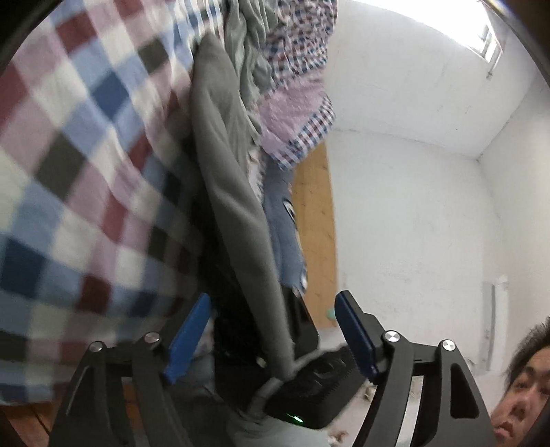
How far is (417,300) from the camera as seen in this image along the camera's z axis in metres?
1.093

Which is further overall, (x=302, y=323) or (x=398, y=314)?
(x=398, y=314)

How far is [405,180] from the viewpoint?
53.88 inches

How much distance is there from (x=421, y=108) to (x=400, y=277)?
1.353 meters

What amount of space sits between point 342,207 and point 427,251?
0.709 metres

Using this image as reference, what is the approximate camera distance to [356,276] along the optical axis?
3.893 ft

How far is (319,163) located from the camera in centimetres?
138.1

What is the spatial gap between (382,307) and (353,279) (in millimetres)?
267

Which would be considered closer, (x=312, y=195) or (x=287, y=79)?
(x=287, y=79)

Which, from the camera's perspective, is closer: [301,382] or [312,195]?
[301,382]

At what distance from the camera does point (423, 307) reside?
106.9 centimetres

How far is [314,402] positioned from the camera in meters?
0.080

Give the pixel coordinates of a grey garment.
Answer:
[233,192]

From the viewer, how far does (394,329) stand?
1.055 m

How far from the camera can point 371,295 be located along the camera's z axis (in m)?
1.144

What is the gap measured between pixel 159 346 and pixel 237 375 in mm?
76

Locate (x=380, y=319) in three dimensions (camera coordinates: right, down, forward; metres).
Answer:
(0.661, 0.483, 1.087)

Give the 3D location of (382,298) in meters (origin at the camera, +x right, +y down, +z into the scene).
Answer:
(0.684, 0.365, 1.130)

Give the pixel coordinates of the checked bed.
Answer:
[75, 165]
